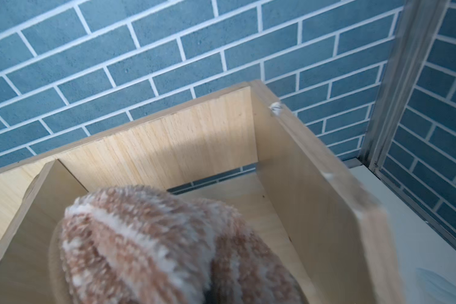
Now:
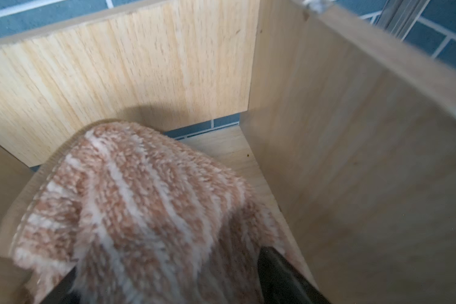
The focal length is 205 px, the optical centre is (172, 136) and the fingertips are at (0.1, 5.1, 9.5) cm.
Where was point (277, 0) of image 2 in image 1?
[258, 101]
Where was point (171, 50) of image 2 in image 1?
[198, 129]
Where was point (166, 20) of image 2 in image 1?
[194, 115]
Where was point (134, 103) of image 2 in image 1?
[175, 162]
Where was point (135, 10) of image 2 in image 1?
[175, 112]
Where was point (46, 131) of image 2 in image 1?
[118, 182]
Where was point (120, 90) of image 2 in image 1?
[166, 155]
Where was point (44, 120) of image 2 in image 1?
[118, 176]
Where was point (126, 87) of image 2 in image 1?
[170, 153]
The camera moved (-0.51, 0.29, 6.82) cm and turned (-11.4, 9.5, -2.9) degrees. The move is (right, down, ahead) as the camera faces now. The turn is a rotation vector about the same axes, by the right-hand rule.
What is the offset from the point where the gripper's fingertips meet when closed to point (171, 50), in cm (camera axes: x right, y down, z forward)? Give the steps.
Same point in image 1: (198, 129)
Lens distortion: small, but non-square pixels can throw off triangulation
Depth by eye ≈ 12.2 cm
Right of the camera ≈ 0.0 cm
Down from the camera ≈ -4.8 cm
Offset = (right, down, depth) − fingertips = (0.0, -4.8, 12.2) − (0.1, 5.1, 9.5) = (-0.1, -9.9, 2.7) cm
Is that point where the fingertips would close? no
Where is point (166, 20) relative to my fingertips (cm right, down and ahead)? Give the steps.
Same point in image 1: (194, 115)
Lens distortion: small, but non-square pixels can throw off triangulation
Depth by eye ≈ 10.9 cm
Right of the camera ≈ -0.3 cm
Down from the camera ≈ -5.8 cm
Offset = (right, down, depth) − fingertips = (-0.3, -5.8, 10.9) − (0.1, 5.1, 9.5) = (-0.4, -10.9, 1.4) cm
Is that point where the fingertips would close? no
